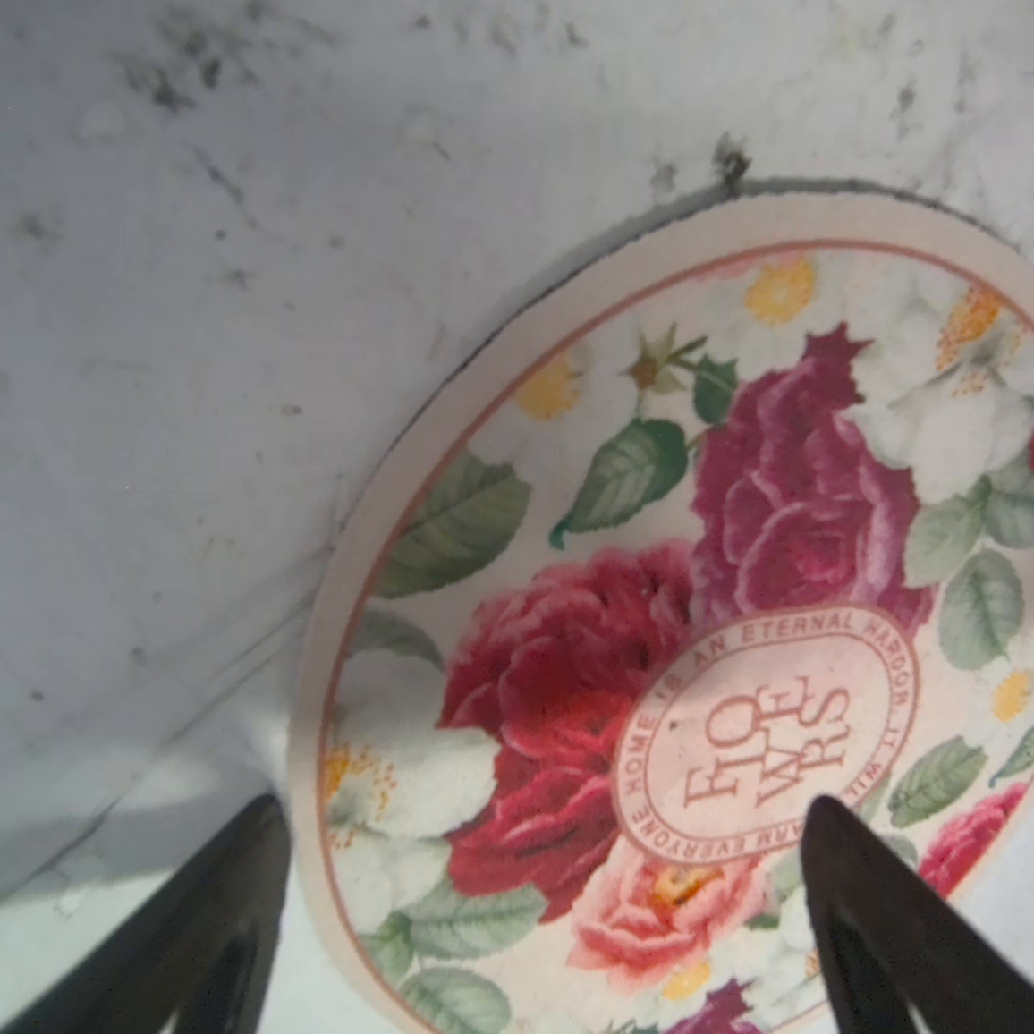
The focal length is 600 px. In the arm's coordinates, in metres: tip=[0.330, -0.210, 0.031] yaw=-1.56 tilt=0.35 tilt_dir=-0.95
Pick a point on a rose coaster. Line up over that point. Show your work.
Rose coaster: at (719, 573)
Where the gripper would land: (537, 772)
Error right in the image ≈ 0.033 m
Error up in the image ≈ 0.032 m
Image right, in the arm's axes = (cos(yaw), sin(yaw)) = (cos(-1.56), sin(-1.56)) = (0.011, -1.000)
Image up, in the arm's axes = (-sin(yaw), cos(yaw)) = (1.000, 0.011)
Move = error right × image right + error up × image up = 0.033 × (0.011, -1.000) + 0.032 × (1.000, 0.011) = (0.032, -0.033) m
New position = tip + move = (0.330, -0.210) + (0.032, -0.033) = (0.362, -0.243) m
Distance to move = √(0.032² + (-0.033)²) = 0.046 m
Lined up to begin with (within 0.02 m)? 0.046 ≥ 0.02, so no
